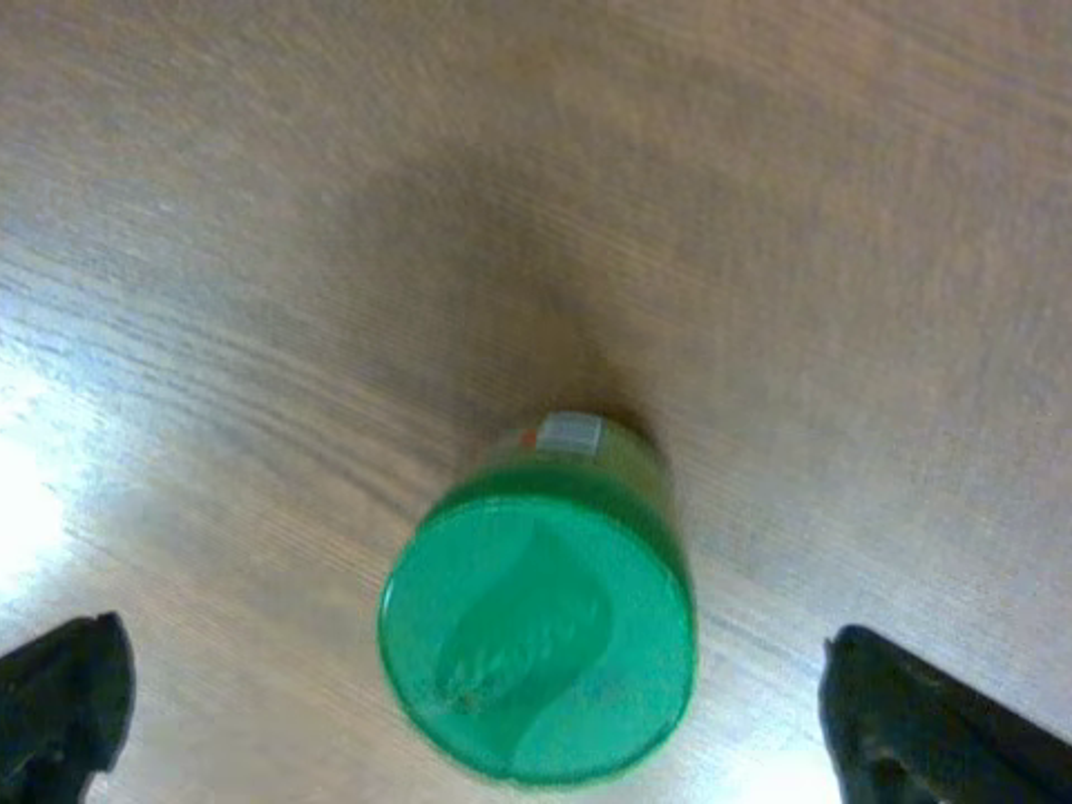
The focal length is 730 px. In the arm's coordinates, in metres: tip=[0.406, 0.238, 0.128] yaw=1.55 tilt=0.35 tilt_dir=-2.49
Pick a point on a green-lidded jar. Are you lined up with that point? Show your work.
Green-lidded jar: pixel (537, 604)
Going straight down, the gripper lands at: (516, 533)
Error right in the picture ≈ 0.004 m
Error up in the picture ≈ -0.015 m
Picture right, in the arm's axes = (cos(yaw), sin(yaw)) = (cos(1.55), sin(1.55)) = (0.021, 1.000)
Picture up, in the arm's axes = (-sin(yaw), cos(yaw)) = (-1.000, 0.021)
Move = error right · picture right + error up · picture up = 0.004 · (0.021, 1.000) + (-0.015) · (-1.000, 0.021) = (0.015, 0.004) m
Goal = tip + move = (0.406, 0.238) + (0.015, 0.004) = (0.421, 0.242) m
Distance to move = √(0.015² + 0.004²) = 0.016 m
Lined up (within 0.02 m)? 0.016 < 0.02, so yes
